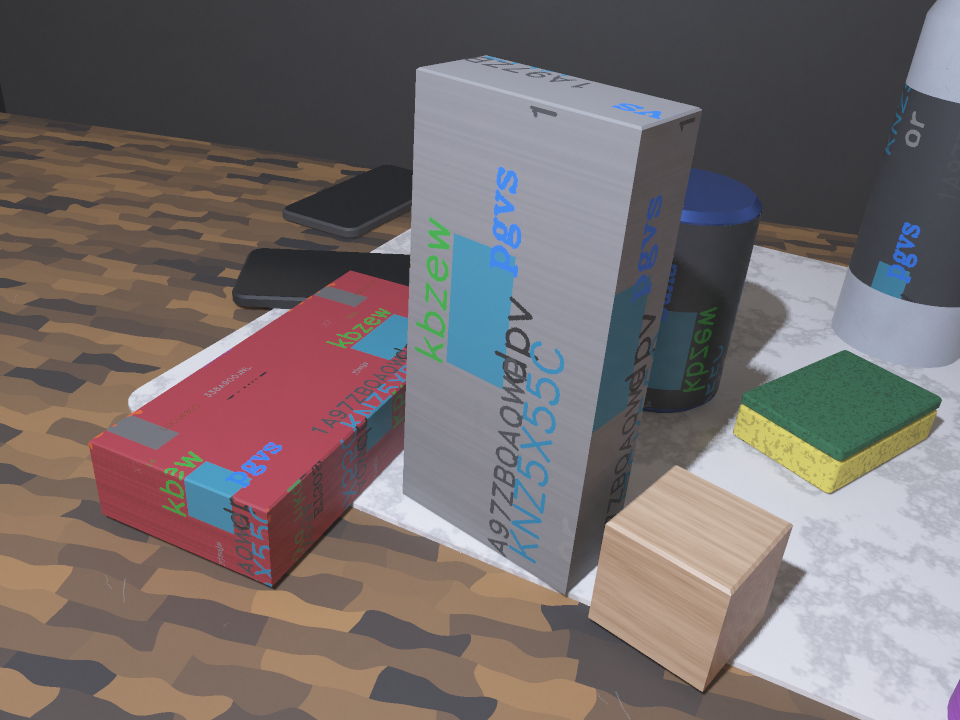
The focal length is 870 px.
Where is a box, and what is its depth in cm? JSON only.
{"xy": [535, 300], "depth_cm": 29.2}
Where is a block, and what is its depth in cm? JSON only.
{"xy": [687, 573], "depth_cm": 28.6}
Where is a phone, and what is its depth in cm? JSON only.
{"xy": [356, 203], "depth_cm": 66.3}
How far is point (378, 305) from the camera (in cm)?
45.2
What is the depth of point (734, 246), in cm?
40.7
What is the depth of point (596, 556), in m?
0.347
